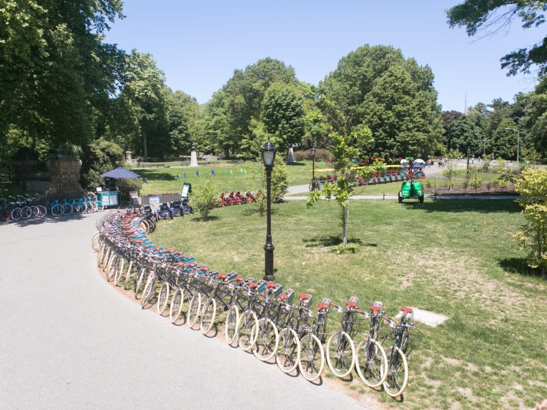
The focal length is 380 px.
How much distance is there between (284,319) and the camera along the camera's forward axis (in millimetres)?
6302

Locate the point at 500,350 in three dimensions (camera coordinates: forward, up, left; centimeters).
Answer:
(607, -230, -358)

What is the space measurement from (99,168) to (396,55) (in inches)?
1956

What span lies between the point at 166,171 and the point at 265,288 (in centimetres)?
3768

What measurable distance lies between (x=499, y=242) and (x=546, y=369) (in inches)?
326

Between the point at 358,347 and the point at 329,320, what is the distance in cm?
203

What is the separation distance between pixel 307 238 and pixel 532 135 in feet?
185

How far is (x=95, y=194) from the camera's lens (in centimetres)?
2324

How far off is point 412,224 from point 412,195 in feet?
22.5

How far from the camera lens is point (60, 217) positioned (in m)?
19.7

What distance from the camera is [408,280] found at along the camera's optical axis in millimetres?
9610

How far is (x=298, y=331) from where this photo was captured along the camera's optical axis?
19.4 ft

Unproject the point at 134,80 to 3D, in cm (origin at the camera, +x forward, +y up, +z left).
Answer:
(2568, 834, 935)

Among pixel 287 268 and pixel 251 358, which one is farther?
pixel 287 268

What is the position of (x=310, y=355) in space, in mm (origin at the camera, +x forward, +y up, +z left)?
(5609, -2202, -543)

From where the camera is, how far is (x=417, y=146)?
47911mm

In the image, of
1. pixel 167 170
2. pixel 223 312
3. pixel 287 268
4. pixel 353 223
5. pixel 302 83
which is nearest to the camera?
pixel 223 312

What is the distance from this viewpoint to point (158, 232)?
16153mm

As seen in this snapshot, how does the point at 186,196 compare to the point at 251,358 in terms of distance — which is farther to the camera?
the point at 186,196

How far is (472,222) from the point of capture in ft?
53.5

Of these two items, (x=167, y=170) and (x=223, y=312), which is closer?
(x=223, y=312)

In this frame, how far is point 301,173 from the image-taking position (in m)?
46.6

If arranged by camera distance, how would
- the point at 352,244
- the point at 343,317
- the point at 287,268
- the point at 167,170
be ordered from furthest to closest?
the point at 167,170, the point at 352,244, the point at 287,268, the point at 343,317
